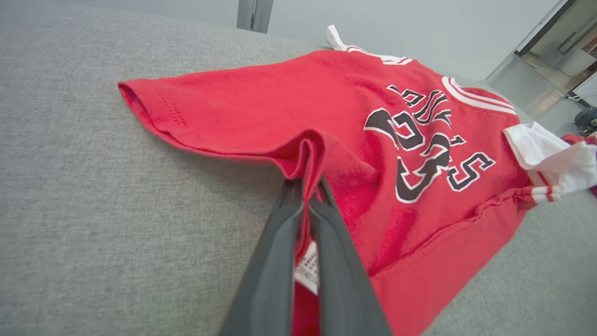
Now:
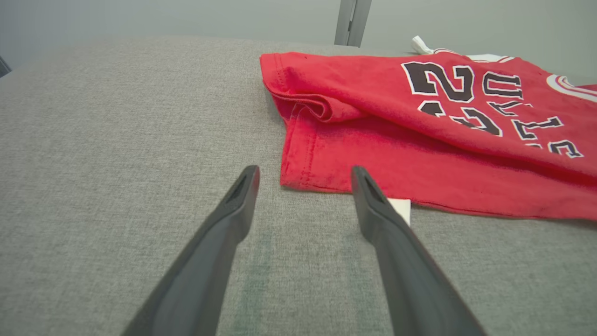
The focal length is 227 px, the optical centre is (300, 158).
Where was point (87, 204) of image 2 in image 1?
out of view
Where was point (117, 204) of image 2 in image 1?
out of view
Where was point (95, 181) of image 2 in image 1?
out of view
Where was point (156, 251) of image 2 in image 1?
out of view
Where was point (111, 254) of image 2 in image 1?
out of view
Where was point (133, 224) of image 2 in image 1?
out of view
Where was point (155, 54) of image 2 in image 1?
out of view
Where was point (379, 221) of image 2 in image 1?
on the gripper
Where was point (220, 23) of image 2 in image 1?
out of view
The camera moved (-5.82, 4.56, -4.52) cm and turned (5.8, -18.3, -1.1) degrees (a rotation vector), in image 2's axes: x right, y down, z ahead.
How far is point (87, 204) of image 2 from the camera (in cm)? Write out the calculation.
In image 1: out of view, so can't triangulate
Depth ≈ 13.4 cm
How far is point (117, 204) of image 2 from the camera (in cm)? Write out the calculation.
In image 1: out of view, so can't triangulate
Depth ≈ 13.5 cm
